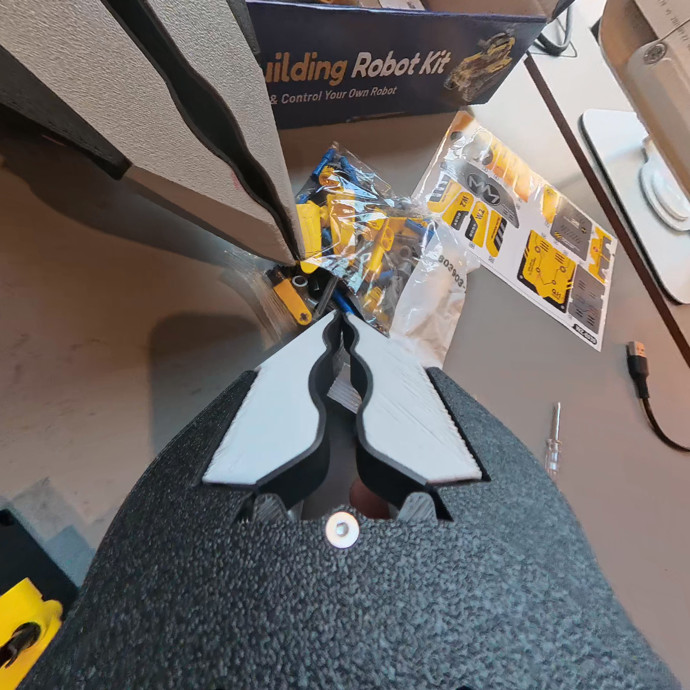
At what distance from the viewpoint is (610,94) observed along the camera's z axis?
1.131 feet

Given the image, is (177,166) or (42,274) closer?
(177,166)

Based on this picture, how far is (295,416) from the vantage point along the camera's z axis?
0.079m

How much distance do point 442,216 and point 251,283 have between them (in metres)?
0.145

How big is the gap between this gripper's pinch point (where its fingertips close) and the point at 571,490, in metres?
0.185

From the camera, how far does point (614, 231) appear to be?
27.8 cm

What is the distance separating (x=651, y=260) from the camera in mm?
280

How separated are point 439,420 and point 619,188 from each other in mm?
375

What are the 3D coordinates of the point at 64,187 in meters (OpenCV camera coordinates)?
(-0.127, -0.072, 0.132)

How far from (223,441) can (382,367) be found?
0.174 feet

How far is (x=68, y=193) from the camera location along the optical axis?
0.132 m

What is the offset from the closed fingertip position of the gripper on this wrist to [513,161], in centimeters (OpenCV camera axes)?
(14.6, -14.5, 9.8)

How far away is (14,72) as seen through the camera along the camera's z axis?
6.1cm

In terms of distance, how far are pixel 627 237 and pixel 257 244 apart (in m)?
0.361

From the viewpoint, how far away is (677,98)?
204 millimetres

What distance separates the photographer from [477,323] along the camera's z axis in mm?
195

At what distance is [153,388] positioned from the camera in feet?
0.411

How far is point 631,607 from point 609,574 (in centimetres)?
2.4

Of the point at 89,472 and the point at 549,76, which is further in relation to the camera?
the point at 549,76

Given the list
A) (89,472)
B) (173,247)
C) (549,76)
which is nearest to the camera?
(89,472)

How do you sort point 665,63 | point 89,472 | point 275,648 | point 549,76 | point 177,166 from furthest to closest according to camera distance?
point 549,76 > point 665,63 > point 89,472 > point 177,166 > point 275,648

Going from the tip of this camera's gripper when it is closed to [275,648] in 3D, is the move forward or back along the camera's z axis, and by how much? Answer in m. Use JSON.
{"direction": "back", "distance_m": 0.114}

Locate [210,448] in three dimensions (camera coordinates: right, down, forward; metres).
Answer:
(-0.033, 0.025, 0.070)

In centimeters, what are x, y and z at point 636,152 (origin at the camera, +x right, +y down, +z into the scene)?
(32.3, -21.3, 32.1)

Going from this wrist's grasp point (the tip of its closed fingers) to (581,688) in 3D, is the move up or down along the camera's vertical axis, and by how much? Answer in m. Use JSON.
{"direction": "down", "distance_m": 0.057}

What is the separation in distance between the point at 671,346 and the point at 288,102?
37.0 centimetres

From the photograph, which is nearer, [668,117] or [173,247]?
[173,247]
